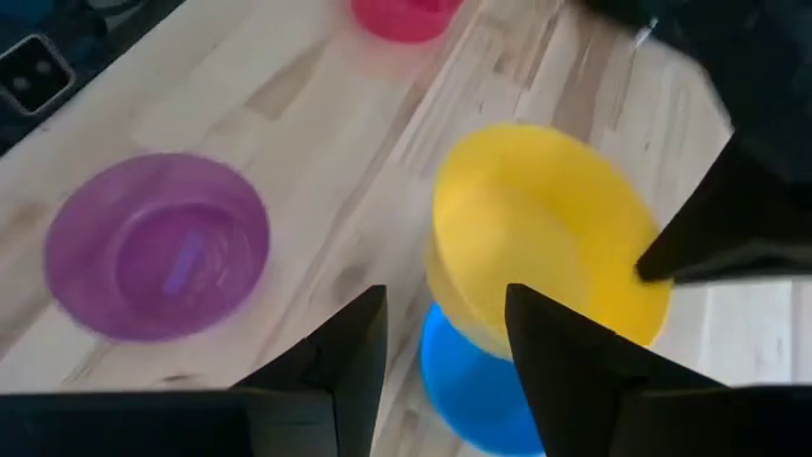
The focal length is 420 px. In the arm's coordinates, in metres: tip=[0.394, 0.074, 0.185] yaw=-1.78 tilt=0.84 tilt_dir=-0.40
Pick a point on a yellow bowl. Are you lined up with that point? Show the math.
Yellow bowl: at (542, 221)
Spot straight below the gripper: (368, 380)
Offset right in the image ≈ 0.075 m
Offset up in the image ≈ 0.070 m
Image right, in the arm's axes = (cos(yaw), sin(yaw)) = (cos(-1.78), sin(-1.78)) = (-0.208, -0.978)
Image up, in the arm's axes = (-sin(yaw), cos(yaw)) = (0.978, -0.208)
Move = offset right × image right + offset up × image up = 0.075 × (-0.208, -0.978) + 0.070 × (0.978, -0.208) = (0.053, -0.088) m
Target = tip + move = (0.394, 0.074) + (0.053, -0.088) = (0.447, -0.014) m
Length of the move = √(0.053² + (-0.088)²) = 0.103 m
Lined up (within 0.02 m)? 0.103 ≥ 0.02, so no
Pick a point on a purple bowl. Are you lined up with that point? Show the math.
Purple bowl: at (159, 239)
Spot straight below the gripper: (368, 380)
Offset right in the image ≈ -0.150 m
Offset up in the image ≈ 0.086 m
Image right, in the arm's axes = (cos(yaw), sin(yaw)) = (cos(-1.78), sin(-1.78)) = (-0.208, -0.978)
Image up, in the arm's axes = (-sin(yaw), cos(yaw)) = (0.978, -0.208)
Move = offset right × image right + offset up × image up = -0.150 × (-0.208, -0.978) + 0.086 × (0.978, -0.208) = (0.115, 0.129) m
Target = tip + move = (0.394, 0.074) + (0.115, 0.129) = (0.509, 0.203) m
Length of the move = √(0.115² + 0.129²) = 0.173 m
Lined up (within 0.02 m)? 0.173 ≥ 0.02, so no
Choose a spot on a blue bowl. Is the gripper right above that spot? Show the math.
Blue bowl: at (475, 391)
Spot straight below the gripper: (368, 380)
Offset right in the image ≈ 0.075 m
Offset up in the image ≈ -0.006 m
Image right, in the arm's axes = (cos(yaw), sin(yaw)) = (cos(-1.78), sin(-1.78)) = (-0.208, -0.978)
Image up, in the arm's axes = (-sin(yaw), cos(yaw)) = (0.978, -0.208)
Move = offset right × image right + offset up × image up = 0.075 × (-0.208, -0.978) + (-0.006) × (0.978, -0.208) = (-0.021, -0.072) m
Target = tip + move = (0.394, 0.074) + (-0.021, -0.072) = (0.373, 0.002) m
Length of the move = √((-0.021)² + (-0.072)²) = 0.075 m
Lined up (within 0.02 m)? 0.075 ≥ 0.02, so no
